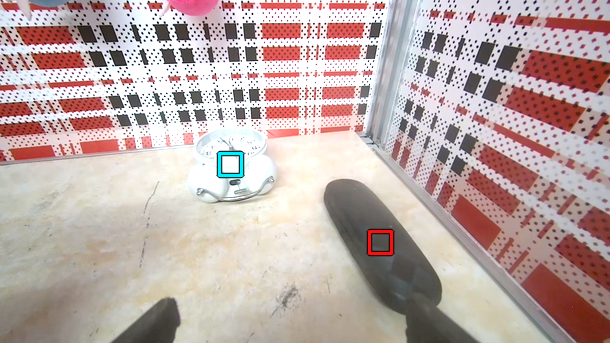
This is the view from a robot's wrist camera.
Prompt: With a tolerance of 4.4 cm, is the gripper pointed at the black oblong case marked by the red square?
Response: No

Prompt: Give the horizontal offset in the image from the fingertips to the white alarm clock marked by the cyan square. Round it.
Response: Left by 8 cm

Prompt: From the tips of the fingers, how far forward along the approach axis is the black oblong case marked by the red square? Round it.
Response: 12 cm

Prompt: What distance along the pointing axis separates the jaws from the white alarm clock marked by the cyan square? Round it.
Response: 22 cm

